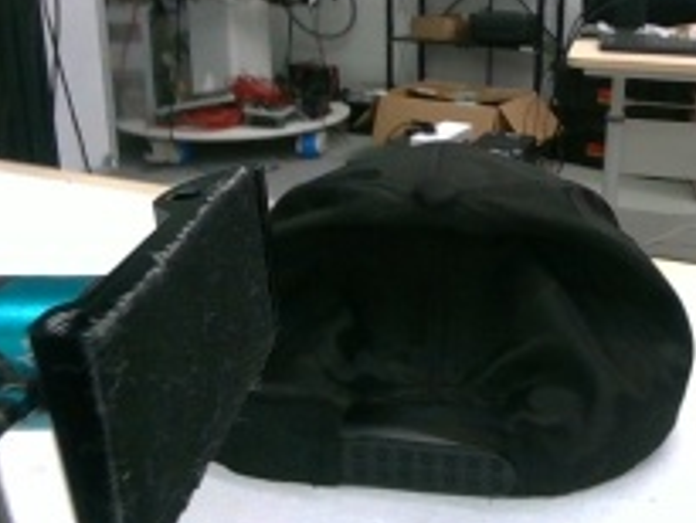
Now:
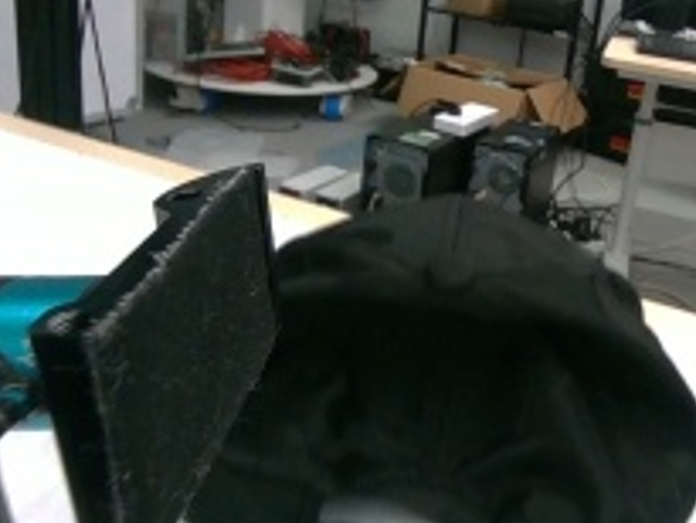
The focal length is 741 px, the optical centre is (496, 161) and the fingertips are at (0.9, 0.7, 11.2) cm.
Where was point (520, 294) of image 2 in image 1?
[501, 203]
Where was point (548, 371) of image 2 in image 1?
[535, 279]
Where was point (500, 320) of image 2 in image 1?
[487, 233]
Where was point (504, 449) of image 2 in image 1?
[504, 355]
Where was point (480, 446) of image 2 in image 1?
[482, 358]
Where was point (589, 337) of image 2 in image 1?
[568, 237]
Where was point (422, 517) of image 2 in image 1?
[435, 434]
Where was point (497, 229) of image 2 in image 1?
[475, 160]
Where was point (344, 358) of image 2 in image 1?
[347, 294]
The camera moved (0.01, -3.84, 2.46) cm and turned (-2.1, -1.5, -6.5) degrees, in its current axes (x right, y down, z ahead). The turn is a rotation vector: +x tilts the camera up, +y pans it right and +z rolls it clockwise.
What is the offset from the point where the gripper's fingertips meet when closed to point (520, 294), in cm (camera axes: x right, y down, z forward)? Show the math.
In image 1: (501, 203)
Lens distortion: small
Without the rotation = (501, 203) rotated by (2.1, 1.5, 6.5) degrees = (517, 177)
Shift in y = 177 - 294 = -117 px
Pixels from centre = 177 - 161 = 16 px
Depth = (focal length × move down - pixels from centre × move ahead) / shift = (741 × (-3.84) - 16 × 2.46) / (-117) = (-2845.44 - 39.36) / (-117) = -2884.8 / (-117) = 24.7 cm
Right of the camera = (x - centre x) × depth / focal length = (520 - 496) × 24.7 / 741 = 0.8 cm
Down from the camera = (y - centre y) × depth / focal length = (294 - 161) × 24.7 / 741 = 4.4 cm
Offset = (right, down, depth) - fingertips = (0.8, 4.4, 24.7) - (0.9, 0.7, 11.2) = (-0.1, 3.7, 13.5) cm
Between the fingers? no
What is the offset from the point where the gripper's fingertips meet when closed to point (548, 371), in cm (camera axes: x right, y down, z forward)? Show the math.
In image 1: (535, 279)
Lens distortion: small
Without the rotation = (535, 279) rotated by (2.1, 1.5, 6.5) degrees = (542, 256)
Shift in y = 256 - 371 = -115 px
Pixels from centre = 256 - 161 = 95 px
Depth = (focal length × move down - pixels from centre × move ahead) / shift = (741 × (-3.84) - 95 × 2.46) / (-115) = (-2845.44 - 233.7) / (-115) = -3079.14 / (-115) = 26.8 cm
Right of the camera = (x - centre x) × depth / focal length = (548 - 496) × 26.8 / 741 = 1.9 cm
Down from the camera = (y - centre y) × depth / focal length = (371 - 161) × 26.8 / 741 = 7.6 cm
Offset = (right, down, depth) - fingertips = (1.9, 7.6, 26.8) - (0.9, 0.7, 11.2) = (1.0, 6.9, 15.6) cm
Between the fingers? no
